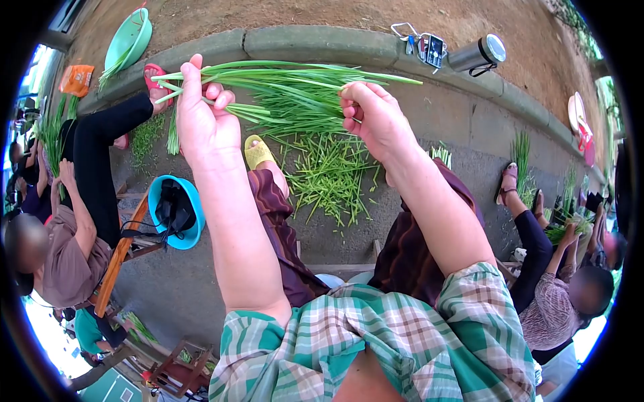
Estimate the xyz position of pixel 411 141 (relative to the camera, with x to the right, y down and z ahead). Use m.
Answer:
(0.110, -0.059, 0.224)

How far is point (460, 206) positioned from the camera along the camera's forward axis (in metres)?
0.225

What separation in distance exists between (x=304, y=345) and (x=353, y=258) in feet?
2.182

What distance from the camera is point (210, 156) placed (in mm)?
180

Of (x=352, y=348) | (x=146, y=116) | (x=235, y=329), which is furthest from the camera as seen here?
(x=146, y=116)

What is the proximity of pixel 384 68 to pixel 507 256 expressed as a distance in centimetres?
128.2

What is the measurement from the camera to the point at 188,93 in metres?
0.166

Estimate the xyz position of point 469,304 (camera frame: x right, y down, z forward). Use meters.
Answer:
(0.176, 0.132, 0.165)

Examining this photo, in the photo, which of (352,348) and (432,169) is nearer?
(352,348)

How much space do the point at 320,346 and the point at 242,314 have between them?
0.353ft

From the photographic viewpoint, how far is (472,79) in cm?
53.3

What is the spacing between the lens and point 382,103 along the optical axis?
22.1 centimetres

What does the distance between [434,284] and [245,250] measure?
1.050ft

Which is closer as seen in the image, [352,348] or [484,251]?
[352,348]

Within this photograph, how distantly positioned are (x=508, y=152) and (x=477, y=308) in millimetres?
1014

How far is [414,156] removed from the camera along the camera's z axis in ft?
0.735

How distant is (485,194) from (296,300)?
3.143 ft

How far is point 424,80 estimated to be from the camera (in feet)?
2.168

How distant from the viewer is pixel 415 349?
161mm

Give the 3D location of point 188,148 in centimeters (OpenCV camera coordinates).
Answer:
(-13.1, -4.3, 17.4)

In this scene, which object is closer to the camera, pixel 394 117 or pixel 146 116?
pixel 394 117

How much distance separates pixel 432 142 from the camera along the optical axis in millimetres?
714

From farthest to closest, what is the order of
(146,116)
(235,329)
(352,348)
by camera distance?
(146,116)
(235,329)
(352,348)
